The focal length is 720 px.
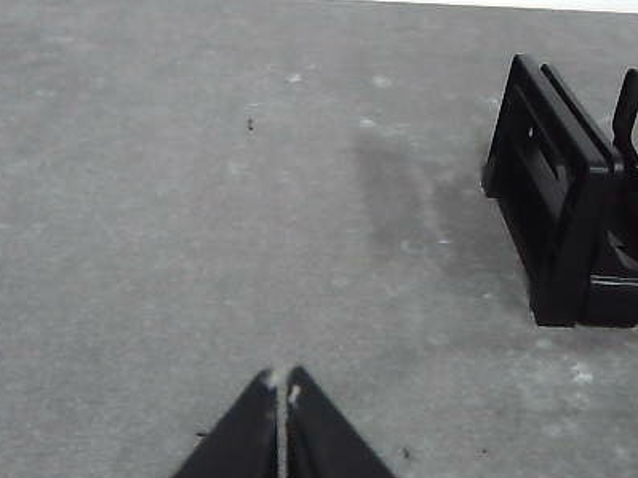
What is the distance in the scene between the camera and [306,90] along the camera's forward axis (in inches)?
20.20

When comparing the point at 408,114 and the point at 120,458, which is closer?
the point at 120,458

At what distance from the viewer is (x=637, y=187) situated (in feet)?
1.244

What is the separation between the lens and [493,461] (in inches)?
10.23

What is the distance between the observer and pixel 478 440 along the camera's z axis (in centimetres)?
26.7

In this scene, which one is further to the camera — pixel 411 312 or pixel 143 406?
pixel 411 312

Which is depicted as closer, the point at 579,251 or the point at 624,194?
the point at 579,251

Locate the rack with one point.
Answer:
[622,210]

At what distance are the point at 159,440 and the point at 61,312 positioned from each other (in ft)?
0.269

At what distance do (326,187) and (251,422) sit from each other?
0.307 meters

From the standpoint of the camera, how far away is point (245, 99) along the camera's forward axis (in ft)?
1.608

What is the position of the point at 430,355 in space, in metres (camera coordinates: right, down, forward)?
(0.045, 0.048, 0.300)

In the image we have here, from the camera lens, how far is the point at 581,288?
12.35 inches

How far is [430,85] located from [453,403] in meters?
0.311

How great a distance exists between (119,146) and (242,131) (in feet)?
0.251

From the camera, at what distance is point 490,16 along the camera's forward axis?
678mm

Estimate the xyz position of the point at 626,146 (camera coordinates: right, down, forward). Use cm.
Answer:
(15.8, -4.8, 38.5)

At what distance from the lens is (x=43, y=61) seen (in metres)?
0.521
